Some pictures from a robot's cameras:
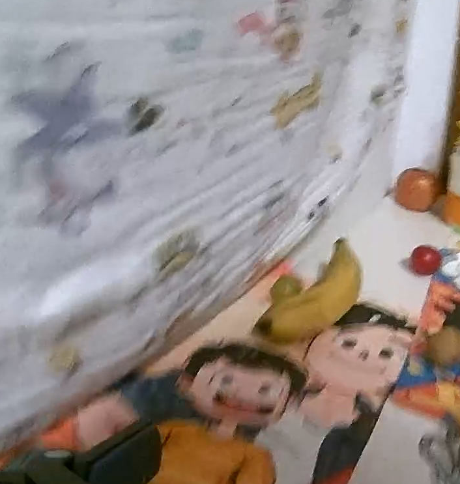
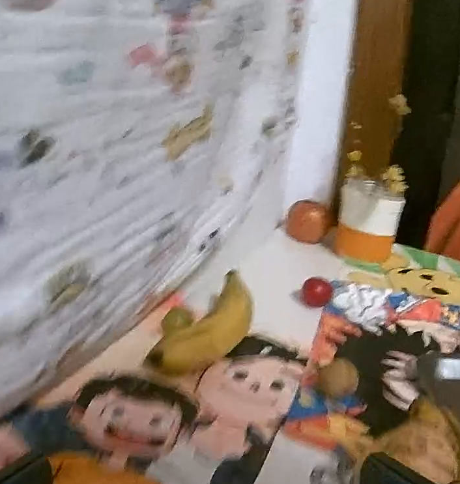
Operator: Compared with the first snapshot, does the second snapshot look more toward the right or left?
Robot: right
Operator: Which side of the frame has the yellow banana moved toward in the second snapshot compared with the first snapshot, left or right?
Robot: left
